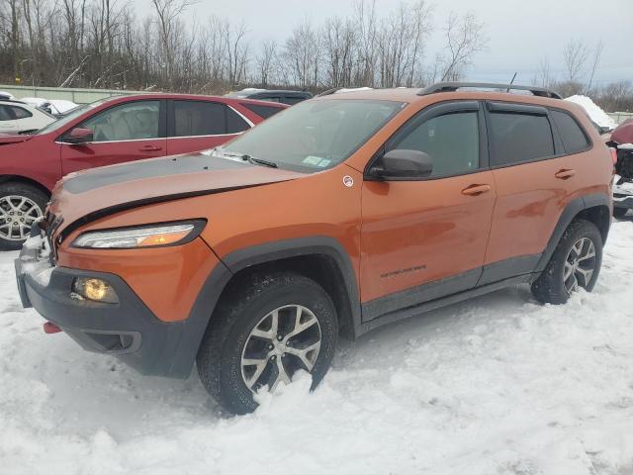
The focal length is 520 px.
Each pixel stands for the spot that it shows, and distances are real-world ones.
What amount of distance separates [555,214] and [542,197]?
0.24 metres

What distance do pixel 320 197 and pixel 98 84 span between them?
4046 cm

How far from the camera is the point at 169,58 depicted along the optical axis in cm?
3856

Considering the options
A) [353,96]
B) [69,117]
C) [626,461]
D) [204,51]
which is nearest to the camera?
[626,461]

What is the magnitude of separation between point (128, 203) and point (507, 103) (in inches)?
111

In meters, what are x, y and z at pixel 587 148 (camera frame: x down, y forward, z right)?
(-0.73, 4.30, 2.24)

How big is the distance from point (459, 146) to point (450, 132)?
12 cm

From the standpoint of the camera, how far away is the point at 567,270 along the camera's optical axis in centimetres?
430

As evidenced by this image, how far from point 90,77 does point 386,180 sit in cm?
4130

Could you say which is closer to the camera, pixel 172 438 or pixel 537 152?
pixel 172 438

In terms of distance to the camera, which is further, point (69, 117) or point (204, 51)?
point (204, 51)

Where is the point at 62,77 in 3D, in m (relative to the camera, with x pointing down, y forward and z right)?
(-11.45, 37.34, -18.19)

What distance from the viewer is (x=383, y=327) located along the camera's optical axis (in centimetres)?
387

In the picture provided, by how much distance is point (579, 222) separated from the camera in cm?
426

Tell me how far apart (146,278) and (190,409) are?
0.92 meters

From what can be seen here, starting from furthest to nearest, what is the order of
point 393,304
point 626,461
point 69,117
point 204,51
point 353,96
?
point 204,51, point 69,117, point 353,96, point 393,304, point 626,461

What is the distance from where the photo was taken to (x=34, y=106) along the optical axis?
432 inches

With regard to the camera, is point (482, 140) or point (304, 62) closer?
point (482, 140)

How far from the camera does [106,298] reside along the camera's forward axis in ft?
7.61

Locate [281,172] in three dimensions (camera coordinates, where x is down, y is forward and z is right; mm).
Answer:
(-359, 2889, -195)

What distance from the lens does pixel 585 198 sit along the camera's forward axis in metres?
4.14

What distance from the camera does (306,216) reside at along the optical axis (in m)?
2.65

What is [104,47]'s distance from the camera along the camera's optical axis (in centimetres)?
3900
